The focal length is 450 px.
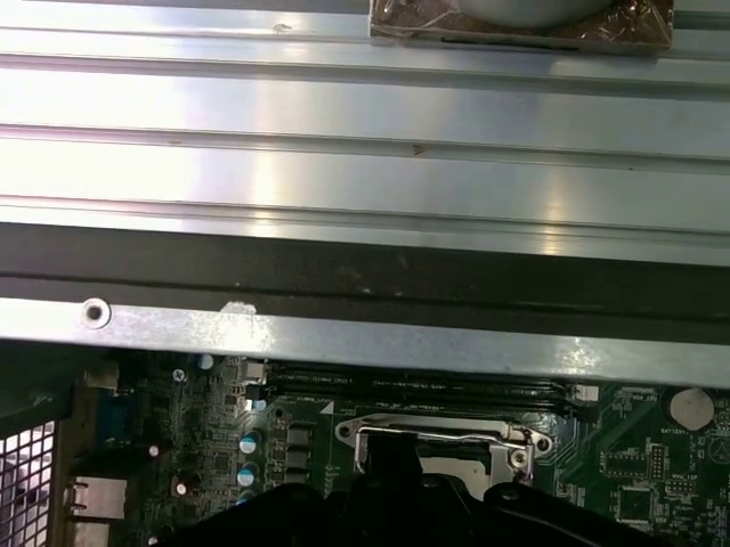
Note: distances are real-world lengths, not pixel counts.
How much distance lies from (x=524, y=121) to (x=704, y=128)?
98 mm

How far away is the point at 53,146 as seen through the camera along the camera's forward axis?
24.9 cm

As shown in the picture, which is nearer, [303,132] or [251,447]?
[251,447]

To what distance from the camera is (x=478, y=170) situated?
248mm

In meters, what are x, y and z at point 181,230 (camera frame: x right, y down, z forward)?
(-0.099, -0.026, 0.247)

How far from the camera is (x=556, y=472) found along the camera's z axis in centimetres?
21.3

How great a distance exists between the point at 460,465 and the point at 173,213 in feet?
0.645

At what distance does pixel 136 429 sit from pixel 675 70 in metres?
0.339

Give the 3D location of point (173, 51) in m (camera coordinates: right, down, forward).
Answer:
(-0.105, -0.127, 0.250)

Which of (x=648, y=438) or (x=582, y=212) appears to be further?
(x=582, y=212)

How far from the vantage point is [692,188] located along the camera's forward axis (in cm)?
24.2

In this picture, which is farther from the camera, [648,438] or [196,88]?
[196,88]

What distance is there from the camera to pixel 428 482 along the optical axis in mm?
111

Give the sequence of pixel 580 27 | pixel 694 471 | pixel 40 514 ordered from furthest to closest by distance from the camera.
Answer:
pixel 580 27 > pixel 694 471 > pixel 40 514

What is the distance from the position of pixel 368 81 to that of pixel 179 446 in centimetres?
21.3

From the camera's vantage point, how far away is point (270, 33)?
250 mm

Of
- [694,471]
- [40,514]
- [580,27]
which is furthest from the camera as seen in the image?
[580,27]

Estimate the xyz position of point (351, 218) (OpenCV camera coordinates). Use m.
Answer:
(-0.006, -0.033, 0.250)

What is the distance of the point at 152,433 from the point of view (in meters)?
0.218

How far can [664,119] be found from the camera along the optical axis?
0.804 ft

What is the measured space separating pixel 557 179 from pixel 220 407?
0.212m

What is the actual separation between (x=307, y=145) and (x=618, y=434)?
0.216 m

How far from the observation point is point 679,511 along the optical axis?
0.211 m
